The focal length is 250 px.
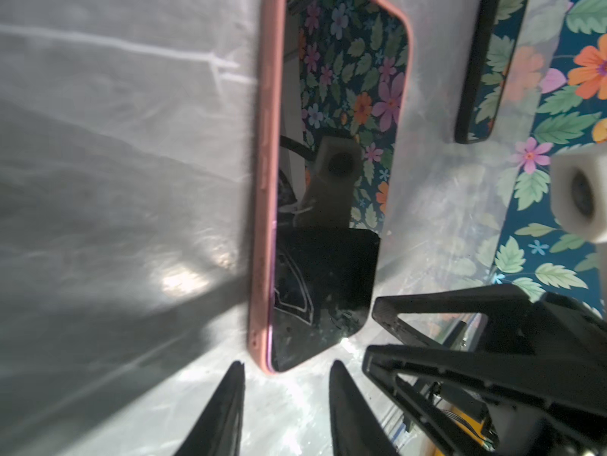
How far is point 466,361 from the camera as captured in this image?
10.5 centimetres

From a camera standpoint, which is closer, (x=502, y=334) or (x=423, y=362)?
(x=423, y=362)

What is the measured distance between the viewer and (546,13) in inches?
12.88

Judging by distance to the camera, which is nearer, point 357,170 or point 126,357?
point 126,357

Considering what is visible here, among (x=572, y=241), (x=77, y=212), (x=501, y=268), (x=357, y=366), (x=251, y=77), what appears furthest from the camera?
(x=501, y=268)

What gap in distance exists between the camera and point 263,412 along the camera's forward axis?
0.14m

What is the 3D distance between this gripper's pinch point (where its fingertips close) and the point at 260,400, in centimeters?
5.4

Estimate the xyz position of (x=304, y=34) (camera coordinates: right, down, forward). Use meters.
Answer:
(0.000, -0.063, 0.089)

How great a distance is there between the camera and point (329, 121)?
10.0 cm

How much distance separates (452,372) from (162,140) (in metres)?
0.13

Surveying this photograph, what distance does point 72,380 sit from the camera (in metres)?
0.07

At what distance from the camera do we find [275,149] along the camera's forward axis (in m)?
0.09

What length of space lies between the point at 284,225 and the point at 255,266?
20mm

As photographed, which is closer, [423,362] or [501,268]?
[423,362]

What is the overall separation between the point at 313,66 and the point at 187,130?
0.05 metres

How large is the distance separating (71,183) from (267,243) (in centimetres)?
5.8

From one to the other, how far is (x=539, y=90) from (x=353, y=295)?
19.86 inches

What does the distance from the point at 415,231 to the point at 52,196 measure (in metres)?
0.22

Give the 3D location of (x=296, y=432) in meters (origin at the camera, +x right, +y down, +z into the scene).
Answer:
(-0.005, 0.127, 0.168)

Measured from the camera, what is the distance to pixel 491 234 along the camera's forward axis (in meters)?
0.47

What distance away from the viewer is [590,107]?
0.46 m

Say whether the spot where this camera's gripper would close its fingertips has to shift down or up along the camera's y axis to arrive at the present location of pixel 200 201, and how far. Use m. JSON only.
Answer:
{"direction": "up", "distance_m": 0.060}

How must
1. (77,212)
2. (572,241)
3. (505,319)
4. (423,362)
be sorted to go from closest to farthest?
(77,212) → (423,362) → (505,319) → (572,241)

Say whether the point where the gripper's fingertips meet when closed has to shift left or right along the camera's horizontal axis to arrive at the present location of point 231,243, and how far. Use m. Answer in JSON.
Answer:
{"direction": "left", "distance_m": 0.021}

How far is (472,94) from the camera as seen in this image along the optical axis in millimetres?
208

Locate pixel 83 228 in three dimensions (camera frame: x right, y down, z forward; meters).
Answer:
(-0.057, 0.000, 0.062)

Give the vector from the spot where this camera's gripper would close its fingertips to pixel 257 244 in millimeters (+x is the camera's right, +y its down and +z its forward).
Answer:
(-12, -46, 5)
